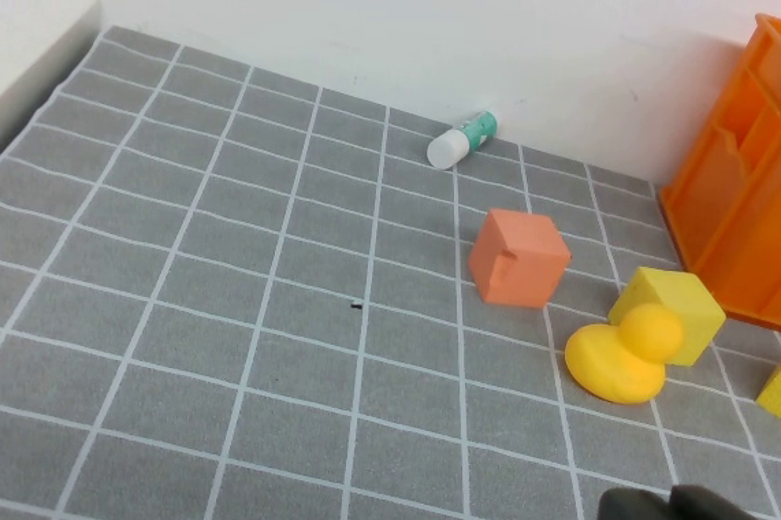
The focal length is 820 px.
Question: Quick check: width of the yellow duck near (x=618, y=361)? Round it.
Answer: Roughly 0.05 meters.

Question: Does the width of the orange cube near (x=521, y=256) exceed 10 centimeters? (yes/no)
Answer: No.

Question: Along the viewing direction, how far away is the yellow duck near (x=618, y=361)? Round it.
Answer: Roughly 0.40 meters.

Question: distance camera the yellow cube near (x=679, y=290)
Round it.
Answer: Roughly 0.42 meters.

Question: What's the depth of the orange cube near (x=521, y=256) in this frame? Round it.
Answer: Roughly 0.43 meters.

